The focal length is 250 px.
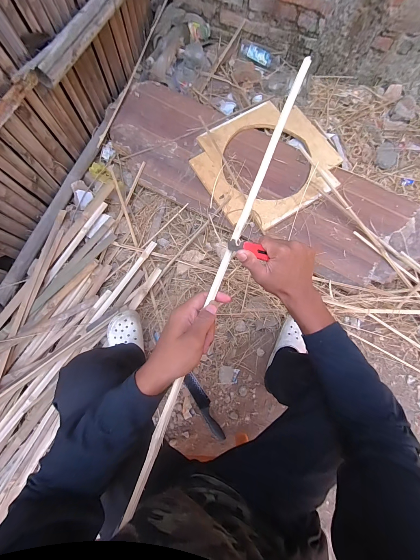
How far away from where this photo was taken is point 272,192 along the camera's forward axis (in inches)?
34.93

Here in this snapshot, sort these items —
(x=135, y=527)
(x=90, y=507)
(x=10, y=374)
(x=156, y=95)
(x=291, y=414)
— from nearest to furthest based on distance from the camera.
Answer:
(x=135, y=527) → (x=90, y=507) → (x=291, y=414) → (x=10, y=374) → (x=156, y=95)

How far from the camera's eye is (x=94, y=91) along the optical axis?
90.5 centimetres

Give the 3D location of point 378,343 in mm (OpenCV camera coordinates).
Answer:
(581, 218, 849)

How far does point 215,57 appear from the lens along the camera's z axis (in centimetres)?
107.2

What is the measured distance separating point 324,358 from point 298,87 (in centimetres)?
41.4

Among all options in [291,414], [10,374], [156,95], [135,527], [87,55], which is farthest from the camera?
[156,95]

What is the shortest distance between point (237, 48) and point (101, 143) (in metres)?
0.720

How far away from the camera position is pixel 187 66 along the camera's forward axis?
3.461 feet

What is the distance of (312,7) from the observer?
0.901m

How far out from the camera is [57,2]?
2.231ft

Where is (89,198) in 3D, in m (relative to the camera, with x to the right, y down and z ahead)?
(-0.448, -0.302, 0.912)

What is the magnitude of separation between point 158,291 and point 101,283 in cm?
19.4

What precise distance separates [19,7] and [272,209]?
2.773ft

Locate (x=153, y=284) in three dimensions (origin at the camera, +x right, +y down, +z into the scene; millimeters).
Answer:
(-192, 15, 839)

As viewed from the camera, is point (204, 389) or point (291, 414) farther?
point (204, 389)

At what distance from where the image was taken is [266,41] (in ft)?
3.422

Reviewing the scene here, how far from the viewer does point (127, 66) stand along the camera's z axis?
1.015 metres

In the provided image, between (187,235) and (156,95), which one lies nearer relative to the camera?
(187,235)

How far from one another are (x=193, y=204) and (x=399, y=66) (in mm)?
998

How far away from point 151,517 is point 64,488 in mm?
115

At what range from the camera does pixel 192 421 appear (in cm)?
78.4

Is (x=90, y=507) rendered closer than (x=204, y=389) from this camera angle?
Yes
